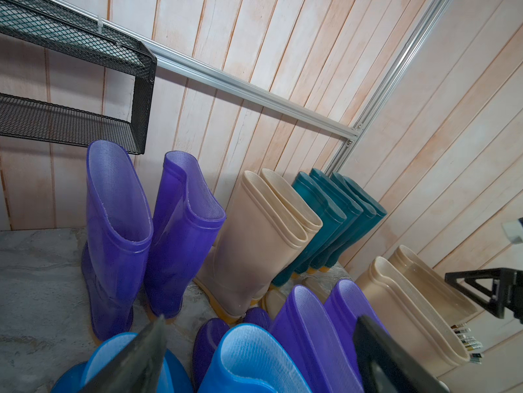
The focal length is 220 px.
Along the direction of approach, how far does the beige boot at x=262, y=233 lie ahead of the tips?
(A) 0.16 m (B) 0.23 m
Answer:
B
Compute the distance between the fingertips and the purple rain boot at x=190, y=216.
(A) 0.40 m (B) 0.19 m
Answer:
B
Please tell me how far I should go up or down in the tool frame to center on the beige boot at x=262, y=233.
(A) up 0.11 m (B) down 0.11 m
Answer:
B
